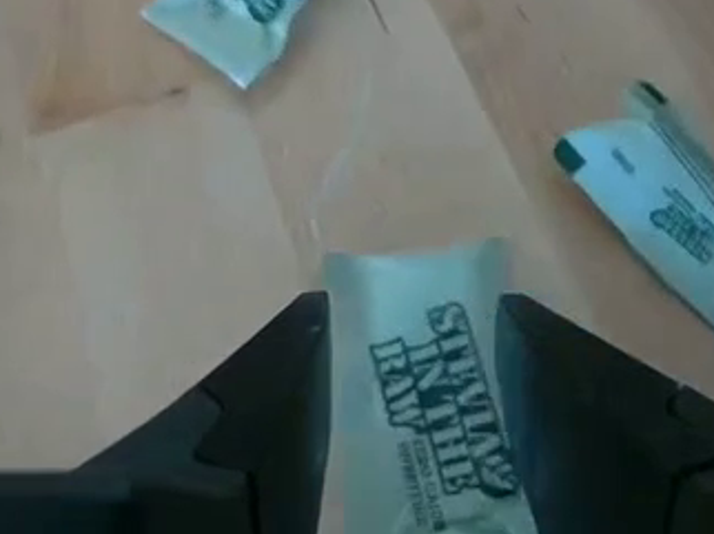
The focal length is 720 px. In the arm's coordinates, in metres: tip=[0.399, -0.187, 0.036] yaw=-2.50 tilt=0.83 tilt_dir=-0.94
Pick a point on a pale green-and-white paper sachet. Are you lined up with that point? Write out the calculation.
Pale green-and-white paper sachet: pixel (424, 393)
Spot straight below the gripper: (407, 358)
Error right in the picture ≈ 0.003 m
Error up in the picture ≈ -0.006 m
Picture right, in the arm's axes = (cos(yaw), sin(yaw)) = (cos(-2.50), sin(-2.50)) = (-0.801, -0.598)
Picture up, in the arm's axes = (-sin(yaw), cos(yaw)) = (0.598, -0.801)
Move = error right × picture right + error up × picture up = 0.003 × (-0.801, -0.598) + (-0.006) × (0.598, -0.801) = (-0.006, 0.003) m
New position = tip + move = (0.399, -0.187) + (-0.006, 0.003) = (0.393, -0.184) m
Distance to move = √((-0.006)² + 0.003²) = 0.007 m
Lined up (within 0.02 m)? 0.007 < 0.02, so yes
